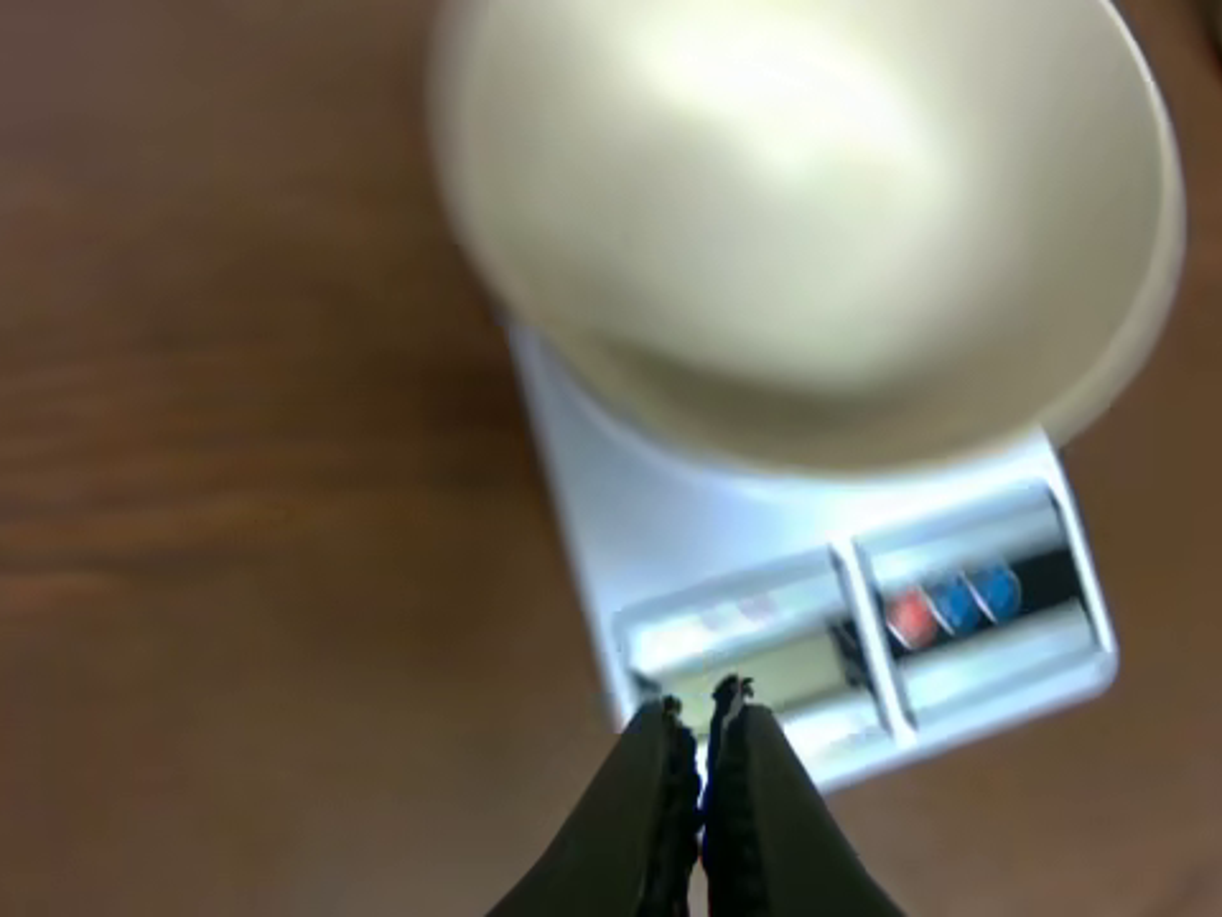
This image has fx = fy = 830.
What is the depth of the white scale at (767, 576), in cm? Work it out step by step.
Actual size ≈ 17.0 cm
Edge pixels: (567, 537), (1116, 648)
Size in pixels = sqrt((1116 - 567)^2 + (648 - 537)^2) = 560 px
Distance from the camera = focal length * actual size / size in pixels = 830 * 17.0 / 560 = 25.2 cm
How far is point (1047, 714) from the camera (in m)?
0.260
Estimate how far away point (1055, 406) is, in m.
0.171
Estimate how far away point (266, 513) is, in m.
0.240
